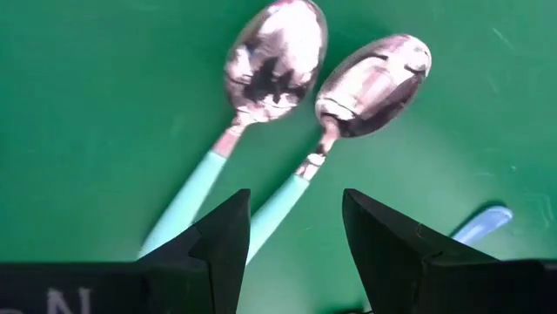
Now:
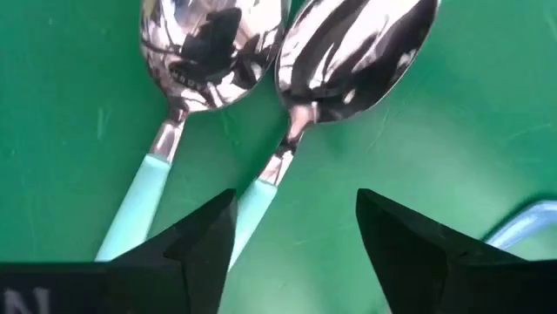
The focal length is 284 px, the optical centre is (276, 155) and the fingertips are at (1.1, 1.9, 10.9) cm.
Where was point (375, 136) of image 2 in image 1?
[381, 149]
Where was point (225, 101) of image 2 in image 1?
[276, 116]
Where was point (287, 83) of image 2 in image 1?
[325, 108]
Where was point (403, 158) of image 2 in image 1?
[399, 167]
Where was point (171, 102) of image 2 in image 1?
[236, 114]
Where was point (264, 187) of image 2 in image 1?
[299, 180]
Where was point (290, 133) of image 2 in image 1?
[322, 142]
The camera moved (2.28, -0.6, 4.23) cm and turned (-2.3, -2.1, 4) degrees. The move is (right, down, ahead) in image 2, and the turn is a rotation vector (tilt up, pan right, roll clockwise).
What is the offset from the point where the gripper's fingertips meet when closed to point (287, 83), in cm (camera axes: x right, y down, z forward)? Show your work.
In image 1: (325, 108)
Lens distortion: small
With the camera's turn undone = (325, 108) rotated by (2.3, 2.1, -4) degrees = (332, 92)
Disparity in x = 332 - 287 = 45 px
Pixels from centre = 332 - 276 = 56 px
Depth = (focal length · move right - pixels from centre · move ahead) / disparity = (284 · 2.28 - 56 · 4.23) / 45 = (647.52 - 236.88) / 45 = 410.64 / 45 = 9.1 cm
Right of the camera = (x - centre x) · depth / focal length = (287 - 276) · 9.1 / 284 = 0.4 cm
Down from the camera = (y - centre y) · depth / focal length = (83 - 155) · 9.1 / 284 = -2.3 cm
From the fingertips = (right, down, depth) - fingertips = (0.4, -2.3, 9.1) - (1.1, 1.9, 10.9) = (-0.7, -4.2, -1.8) cm
If I closed now, would that point be between the fingertips? no
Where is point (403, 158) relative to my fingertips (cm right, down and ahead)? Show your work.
In image 1: (399, 167)
Lens distortion: small
With the camera's turn undone = (399, 167) rotated by (2.3, 2.1, -4) degrees = (412, 147)
Disparity in y = 147 - 158 = -11 px
Pixels from centre = 147 - 155 = -8 px
Depth = (focal length · move down - pixels from centre · move ahead) / disparity = (284 · (-0.6) - (-8) · 4.23) / (-11) = (-170.4 - (-33.84)) / (-11) = -136.56 / (-11) = 12.4 cm
Right of the camera = (x - centre x) · depth / focal length = (403 - 276) · 12.4 / 284 = 5.5 cm
Down from the camera = (y - centre y) · depth / focal length = (158 - 155) · 12.4 / 284 = 0.1 cm
From the fingertips = (right, down, depth) - fingertips = (5.5, 0.1, 12.4) - (1.1, 1.9, 10.9) = (4.4, -1.8, 1.5) cm
If I closed now, would that point be between the fingertips? no
